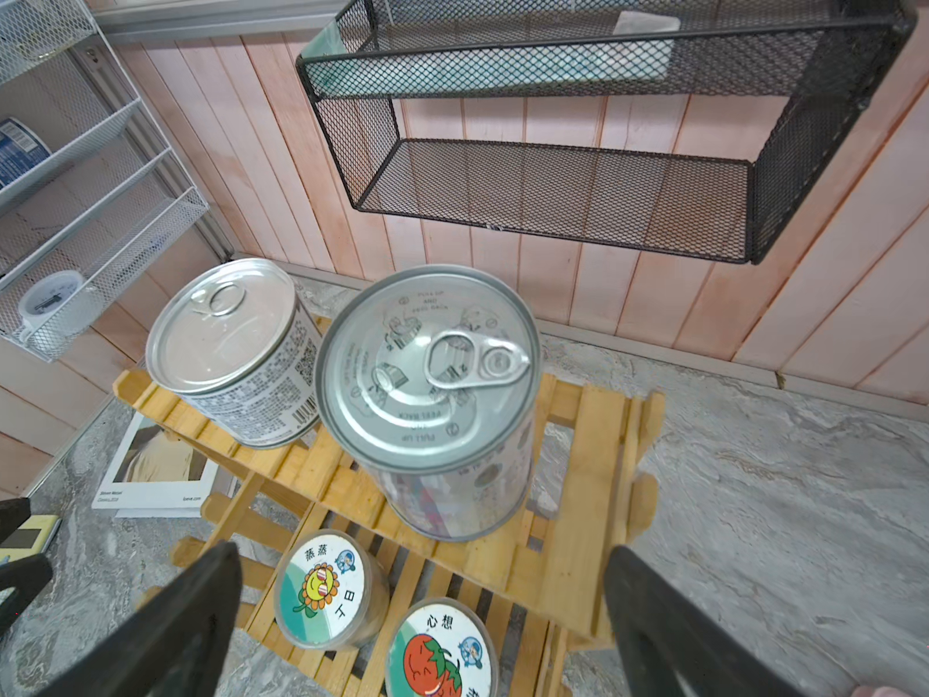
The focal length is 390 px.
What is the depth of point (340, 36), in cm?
29.6
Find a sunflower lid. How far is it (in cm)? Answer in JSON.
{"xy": [321, 589], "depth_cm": 33.3}
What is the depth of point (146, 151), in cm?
62.6
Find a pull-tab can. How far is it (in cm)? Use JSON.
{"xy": [429, 354], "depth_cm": 12.6}
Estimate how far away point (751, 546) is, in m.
0.380
